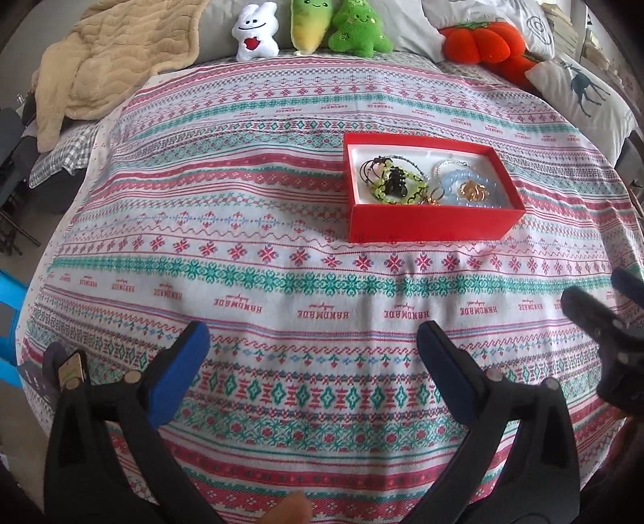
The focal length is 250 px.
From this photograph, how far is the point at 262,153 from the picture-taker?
0.903 feet

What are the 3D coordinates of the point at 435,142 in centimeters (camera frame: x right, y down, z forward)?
(13.2, -11.9, 22.1)

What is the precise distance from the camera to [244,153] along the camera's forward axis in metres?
0.283

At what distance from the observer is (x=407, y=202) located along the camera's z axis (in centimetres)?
20.4

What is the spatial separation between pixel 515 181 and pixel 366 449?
1.195 ft

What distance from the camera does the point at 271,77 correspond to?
363mm

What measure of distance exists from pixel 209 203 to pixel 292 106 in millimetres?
226

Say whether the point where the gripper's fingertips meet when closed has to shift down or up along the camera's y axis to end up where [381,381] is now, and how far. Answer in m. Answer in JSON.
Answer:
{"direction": "down", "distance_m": 0.059}

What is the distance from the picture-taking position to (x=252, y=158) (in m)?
0.280

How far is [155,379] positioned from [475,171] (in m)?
0.308

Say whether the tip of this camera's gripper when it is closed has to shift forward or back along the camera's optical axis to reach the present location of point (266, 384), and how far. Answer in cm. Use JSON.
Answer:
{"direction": "forward", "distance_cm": 3.3}

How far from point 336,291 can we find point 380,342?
0.056m

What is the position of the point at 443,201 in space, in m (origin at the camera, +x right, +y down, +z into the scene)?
(0.122, -0.048, 0.203)

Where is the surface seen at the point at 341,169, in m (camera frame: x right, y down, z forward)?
(0.036, -0.098, 0.276)

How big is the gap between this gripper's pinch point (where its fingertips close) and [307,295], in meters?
0.074

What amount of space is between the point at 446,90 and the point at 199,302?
50.4 centimetres

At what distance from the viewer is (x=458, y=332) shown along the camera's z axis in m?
0.176

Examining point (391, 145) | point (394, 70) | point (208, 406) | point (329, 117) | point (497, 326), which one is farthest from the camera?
point (394, 70)

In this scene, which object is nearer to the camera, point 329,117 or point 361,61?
point 329,117

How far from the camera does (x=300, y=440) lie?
0.140 m

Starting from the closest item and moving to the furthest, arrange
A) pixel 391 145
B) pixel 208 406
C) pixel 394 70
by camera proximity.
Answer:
1. pixel 208 406
2. pixel 391 145
3. pixel 394 70

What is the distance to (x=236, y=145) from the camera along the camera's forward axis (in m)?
0.288

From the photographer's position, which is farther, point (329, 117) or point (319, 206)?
point (329, 117)

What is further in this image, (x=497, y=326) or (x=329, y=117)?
(x=329, y=117)

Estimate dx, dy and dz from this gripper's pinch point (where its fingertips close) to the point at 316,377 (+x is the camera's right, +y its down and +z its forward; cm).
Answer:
(0.4, 5.5, 3.5)

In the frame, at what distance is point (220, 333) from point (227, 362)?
0.026m

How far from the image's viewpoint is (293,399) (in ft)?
0.516
